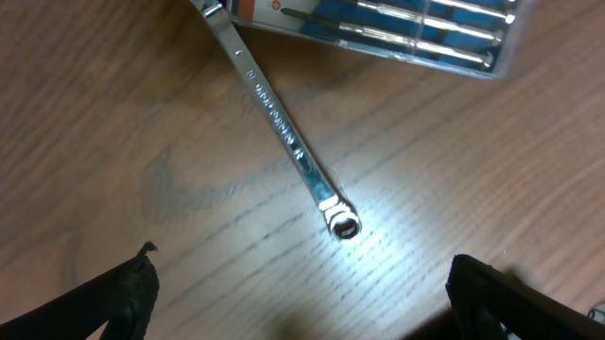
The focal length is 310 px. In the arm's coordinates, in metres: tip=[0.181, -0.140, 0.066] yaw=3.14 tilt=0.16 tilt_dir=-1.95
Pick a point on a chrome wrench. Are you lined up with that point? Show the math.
Chrome wrench: at (338, 212)
Going straight down, the gripper lands at: (291, 190)
Gap right in the image ≈ 0.027 m
Gap up in the image ≈ -0.014 m
Image right, in the arm's axes = (cos(yaw), sin(yaw)) = (cos(3.14), sin(3.14)) = (-1.000, 0.002)
Image up, in the arm's axes = (-sin(yaw), cos(yaw)) = (-0.002, -1.000)
Move = gap right * image right + gap up * image up = 0.027 * (-1.000, 0.002) + (-0.014) * (-0.002, -1.000) = (-0.027, 0.014) m
Target = tip + move = (0.181, -0.140) + (-0.027, 0.014) = (0.154, -0.126) m
Distance to move = sqrt((-0.027)^2 + 0.014^2) = 0.030 m
Lined up (within 0.02 m)? 0.030 >= 0.02, so no
